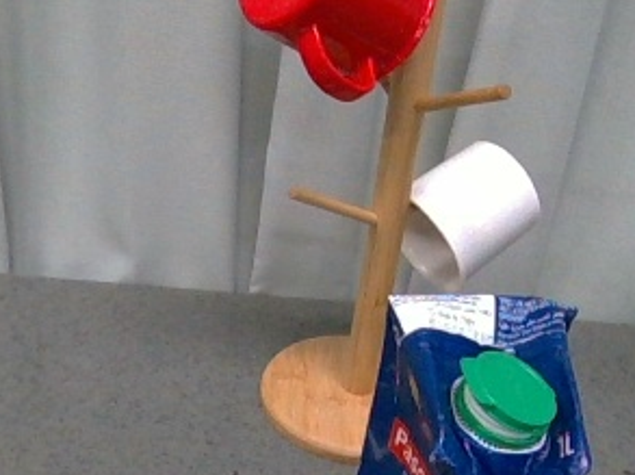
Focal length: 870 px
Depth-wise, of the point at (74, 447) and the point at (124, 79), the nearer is the point at (74, 447).
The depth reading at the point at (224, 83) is 25.0 in.
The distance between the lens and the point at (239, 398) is 22.9 in.
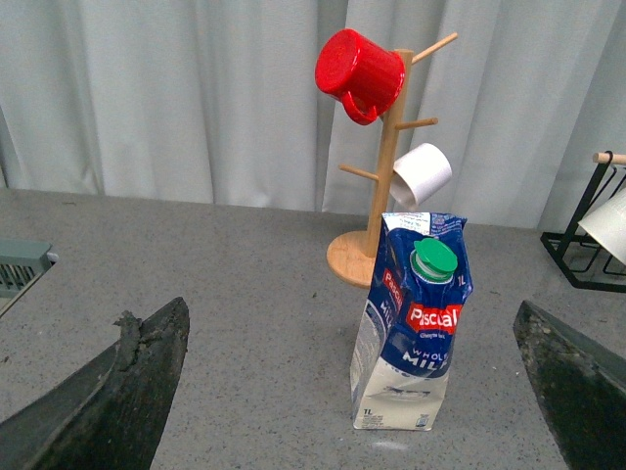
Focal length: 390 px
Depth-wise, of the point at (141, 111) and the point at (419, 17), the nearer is the point at (419, 17).
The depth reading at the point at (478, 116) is 24.2 in.
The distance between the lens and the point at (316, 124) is 24.9 in.
